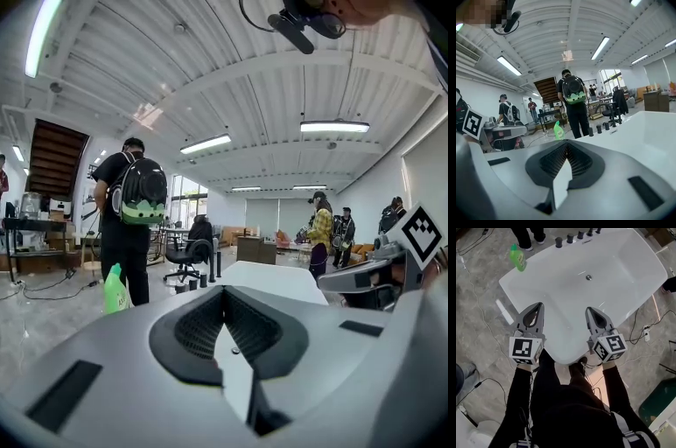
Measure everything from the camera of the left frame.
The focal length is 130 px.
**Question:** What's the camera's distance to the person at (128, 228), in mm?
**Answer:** roughly 812 mm

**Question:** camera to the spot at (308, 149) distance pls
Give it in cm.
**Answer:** roughly 232 cm

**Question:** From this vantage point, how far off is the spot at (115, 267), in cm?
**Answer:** roughly 31 cm

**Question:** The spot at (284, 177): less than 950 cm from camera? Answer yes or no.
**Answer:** yes

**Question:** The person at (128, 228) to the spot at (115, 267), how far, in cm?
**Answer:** roughly 62 cm

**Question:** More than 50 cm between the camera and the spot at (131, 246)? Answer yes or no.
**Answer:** yes

